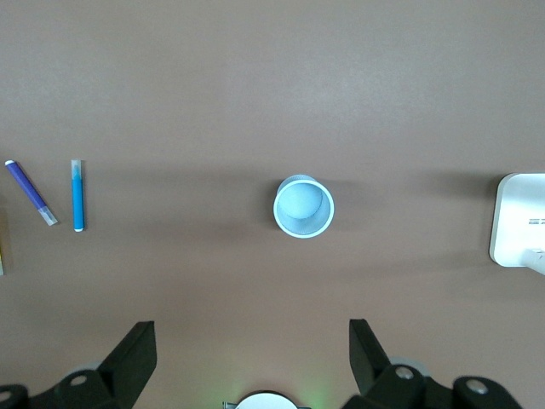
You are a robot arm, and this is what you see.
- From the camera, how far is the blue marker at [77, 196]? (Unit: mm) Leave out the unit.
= 587
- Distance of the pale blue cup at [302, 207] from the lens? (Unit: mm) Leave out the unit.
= 581
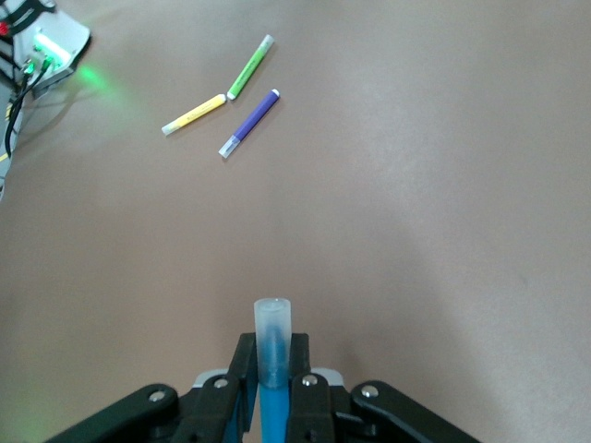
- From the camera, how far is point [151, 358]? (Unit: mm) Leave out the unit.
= 462
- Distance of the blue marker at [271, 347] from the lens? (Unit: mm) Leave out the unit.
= 151
